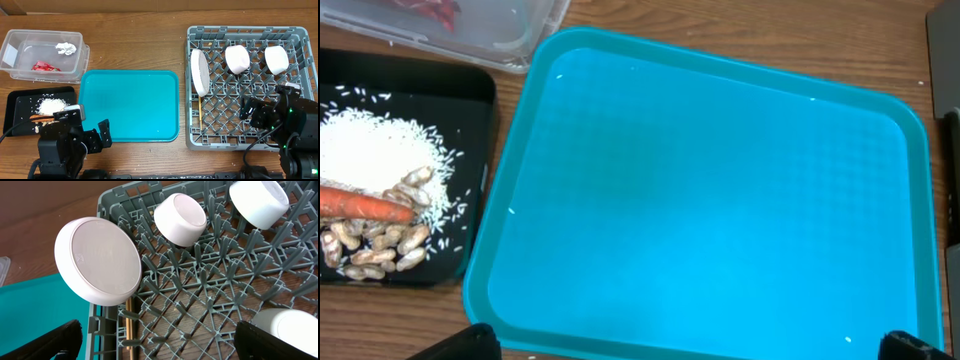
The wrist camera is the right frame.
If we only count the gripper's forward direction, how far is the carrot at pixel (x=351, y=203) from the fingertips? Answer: 19.3 centimeters.
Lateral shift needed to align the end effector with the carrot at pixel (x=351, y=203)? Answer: Left: 25.3 centimeters.
